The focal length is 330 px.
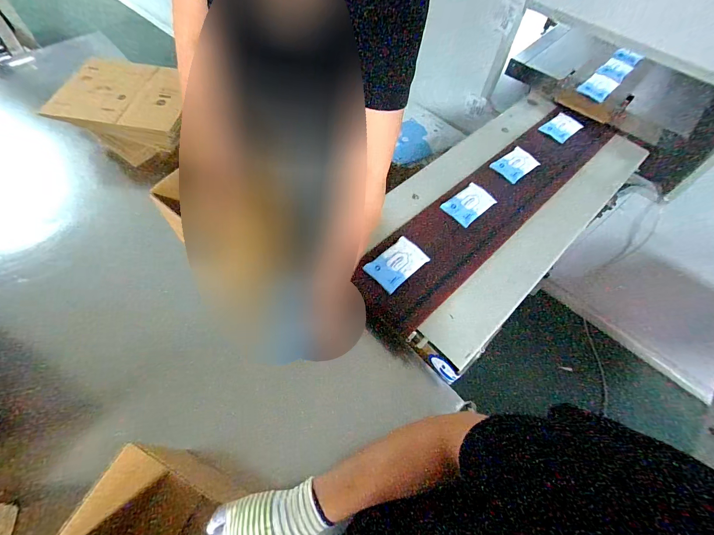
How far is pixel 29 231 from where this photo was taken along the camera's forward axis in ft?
5.894

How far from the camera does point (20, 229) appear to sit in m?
1.754

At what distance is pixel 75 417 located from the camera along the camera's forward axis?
3.254 feet

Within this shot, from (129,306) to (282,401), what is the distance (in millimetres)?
649

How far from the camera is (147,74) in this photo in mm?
1101

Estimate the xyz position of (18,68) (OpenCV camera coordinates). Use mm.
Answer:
(-1593, -941, 1581)

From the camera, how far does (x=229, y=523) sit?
16.32 inches

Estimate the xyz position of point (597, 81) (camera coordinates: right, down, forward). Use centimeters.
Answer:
(100.6, -77.9, 135.5)

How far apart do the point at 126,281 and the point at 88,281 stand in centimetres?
9.6

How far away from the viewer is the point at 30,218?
1782 mm

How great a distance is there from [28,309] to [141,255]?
0.311m

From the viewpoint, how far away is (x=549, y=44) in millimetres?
1421

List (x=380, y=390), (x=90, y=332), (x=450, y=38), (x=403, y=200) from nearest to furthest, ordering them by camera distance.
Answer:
(x=380, y=390)
(x=403, y=200)
(x=90, y=332)
(x=450, y=38)

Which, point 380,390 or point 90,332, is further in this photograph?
point 90,332

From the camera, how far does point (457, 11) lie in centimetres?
143.7

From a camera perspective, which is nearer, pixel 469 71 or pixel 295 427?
pixel 295 427

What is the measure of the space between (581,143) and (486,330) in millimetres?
1004

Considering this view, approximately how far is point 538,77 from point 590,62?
8.03 inches

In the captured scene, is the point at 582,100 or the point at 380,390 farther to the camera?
the point at 582,100

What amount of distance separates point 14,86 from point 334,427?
2.162 m

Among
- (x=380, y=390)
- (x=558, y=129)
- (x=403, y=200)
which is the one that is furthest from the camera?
(x=558, y=129)

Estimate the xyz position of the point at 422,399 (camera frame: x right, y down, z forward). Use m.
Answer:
(0.154, 0.306, 0.764)

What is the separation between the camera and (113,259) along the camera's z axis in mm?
1082
